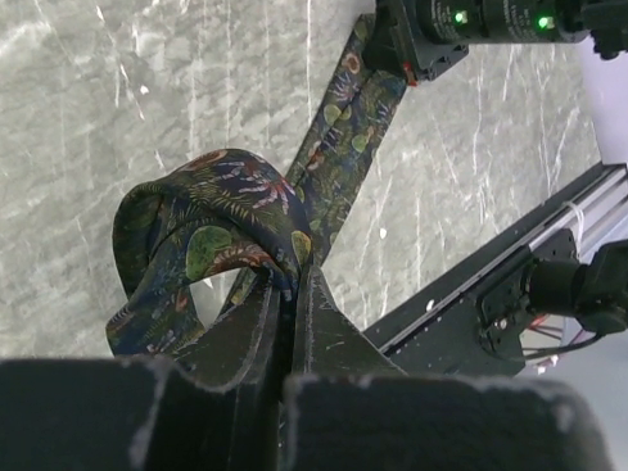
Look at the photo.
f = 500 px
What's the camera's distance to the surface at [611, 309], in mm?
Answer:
484 mm
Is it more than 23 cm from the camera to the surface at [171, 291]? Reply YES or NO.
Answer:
NO
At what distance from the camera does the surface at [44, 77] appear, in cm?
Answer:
31.5 cm
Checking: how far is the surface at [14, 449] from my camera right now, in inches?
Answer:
1.2 in
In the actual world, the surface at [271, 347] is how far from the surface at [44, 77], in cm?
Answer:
30.6 cm
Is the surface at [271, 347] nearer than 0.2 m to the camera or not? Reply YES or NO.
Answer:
YES
